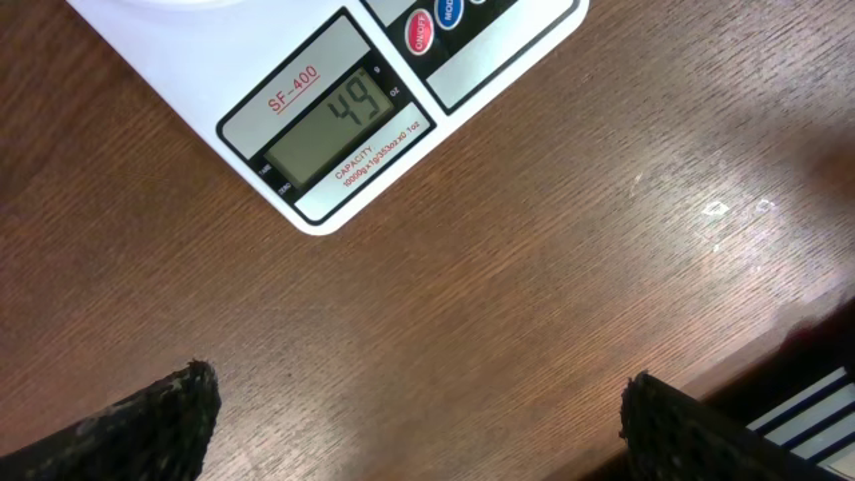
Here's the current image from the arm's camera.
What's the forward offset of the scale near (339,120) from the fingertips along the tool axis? approximately 104 mm
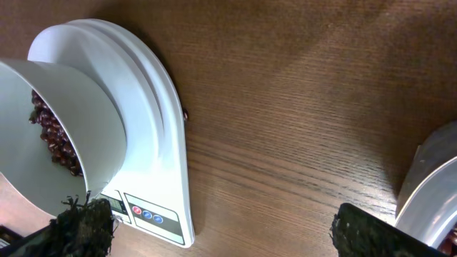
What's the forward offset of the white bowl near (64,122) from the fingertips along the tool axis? approximately 44 mm
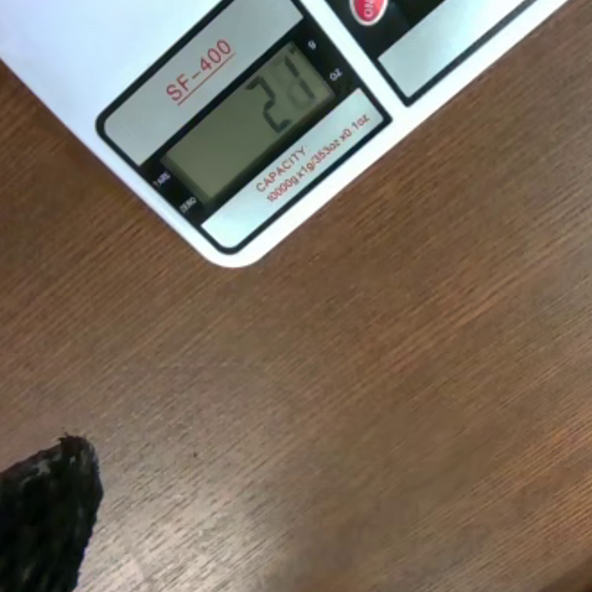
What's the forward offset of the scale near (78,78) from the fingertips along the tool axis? approximately 97 mm
